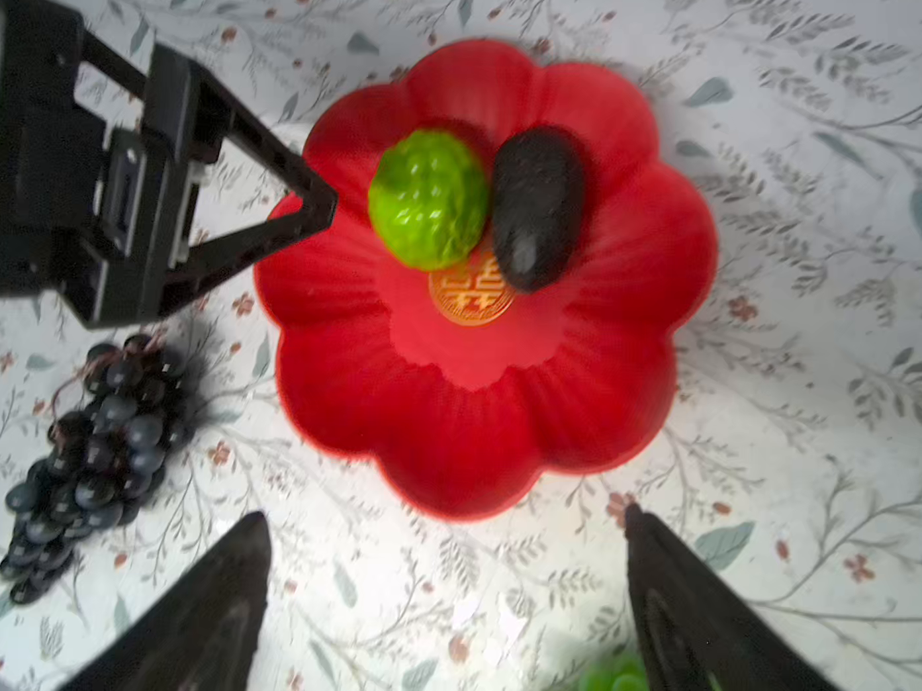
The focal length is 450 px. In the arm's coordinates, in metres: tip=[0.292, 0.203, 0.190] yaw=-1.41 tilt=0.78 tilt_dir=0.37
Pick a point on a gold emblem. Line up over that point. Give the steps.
Gold emblem: at (471, 295)
Going straight down, the gripper lands at: (502, 475)
Error right in the picture ≈ -0.019 m
Error up in the picture ≈ 0.098 m
Picture right, in the arm's axes = (cos(yaw), sin(yaw)) = (cos(-1.41), sin(-1.41)) = (0.160, -0.987)
Picture up, in the arm's axes = (-sin(yaw), cos(yaw)) = (0.987, 0.160)
Move = error right × picture right + error up × picture up = -0.019 × (0.160, -0.987) + 0.098 × (0.987, 0.160) = (0.094, 0.034) m
Goal = tip + move = (0.292, 0.203) + (0.094, 0.034) = (0.386, 0.237) m
Length of the move = √(0.094² + 0.034²) = 0.100 m
Lined up to begin with (within 0.02 m)? 0.100 ≥ 0.02, so no
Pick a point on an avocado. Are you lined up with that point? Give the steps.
Avocado: at (537, 173)
Going straight down, the gripper lands at: (502, 475)
Error right in the picture ≈ 0.027 m
Error up in the picture ≈ 0.146 m
Picture right, in the arm's axes = (cos(yaw), sin(yaw)) = (cos(-1.41), sin(-1.41)) = (0.160, -0.987)
Picture up, in the arm's axes = (-sin(yaw), cos(yaw)) = (0.987, 0.160)
Move = error right × picture right + error up × picture up = 0.027 × (0.160, -0.987) + 0.146 × (0.987, 0.160) = (0.148, -0.003) m
Goal = tip + move = (0.292, 0.203) + (0.148, -0.003) = (0.440, 0.200) m
Length of the move = √(0.148² + (-0.003)²) = 0.148 m
Lined up (within 0.02 m)? 0.148 ≥ 0.02, so no
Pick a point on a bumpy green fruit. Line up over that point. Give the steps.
Bumpy green fruit: at (427, 192)
Going straight down, the gripper lands at: (502, 475)
Error right in the picture ≈ -0.032 m
Error up in the picture ≈ 0.135 m
Picture right, in the arm's axes = (cos(yaw), sin(yaw)) = (cos(-1.41), sin(-1.41)) = (0.160, -0.987)
Picture up, in the arm's axes = (-sin(yaw), cos(yaw)) = (0.987, 0.160)
Move = error right × picture right + error up × picture up = -0.032 × (0.160, -0.987) + 0.135 × (0.987, 0.160) = (0.128, 0.053) m
Goal = tip + move = (0.292, 0.203) + (0.128, 0.053) = (0.420, 0.256) m
Length of the move = √(0.128² + 0.053²) = 0.139 m
Lined up to begin with (within 0.02 m)? 0.139 ≥ 0.02, so no
